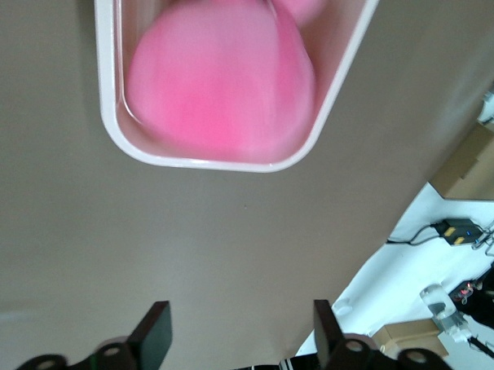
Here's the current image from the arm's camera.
Q1. The toy at column 221, row 81 within 0.49 meters of the fingers' ends? (yes/no)
A1. yes

Q2. Horizontal alignment with the tub at column 205, row 163 requires moving which way, left or right?
A2. left

Q3. Please report the up or down distance, in the wrist camera image, between the gripper's pointing line and the tub at column 205, row 163.
A3. up: 0.075 meters

